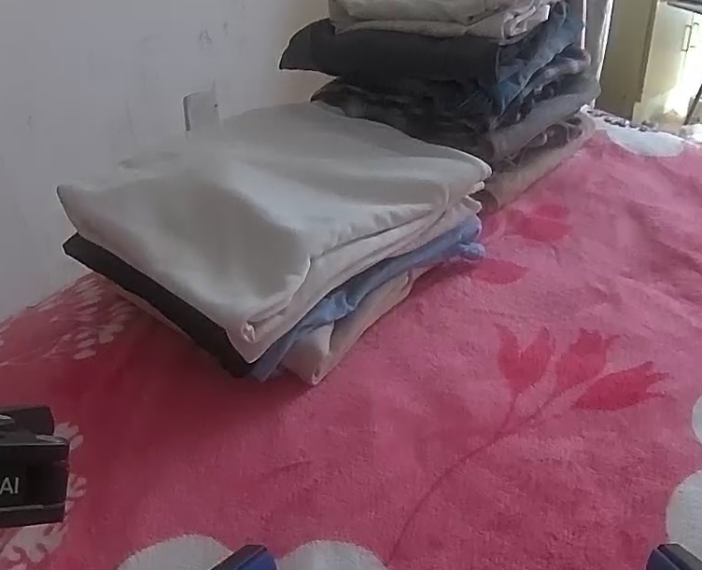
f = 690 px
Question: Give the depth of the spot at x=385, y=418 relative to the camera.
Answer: Depth: 43.0 cm.

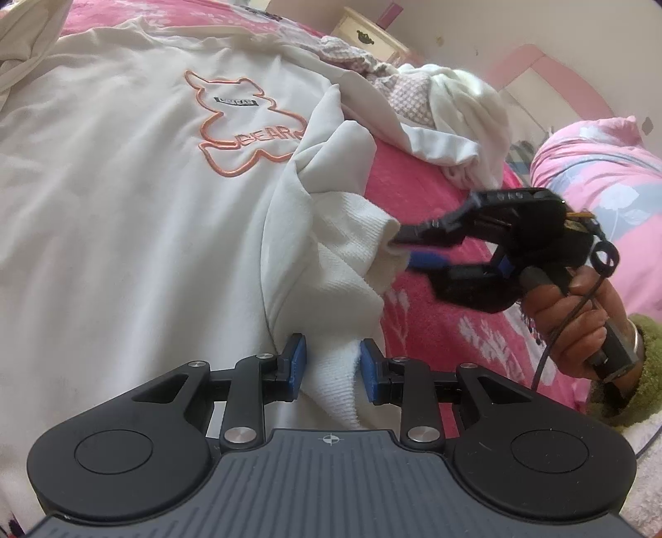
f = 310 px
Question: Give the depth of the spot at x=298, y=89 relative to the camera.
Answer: Depth: 32.8 cm.

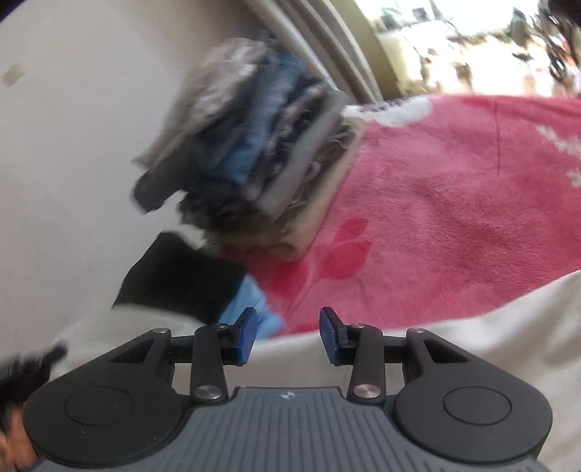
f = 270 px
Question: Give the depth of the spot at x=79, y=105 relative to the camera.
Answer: Depth: 69.4 cm.

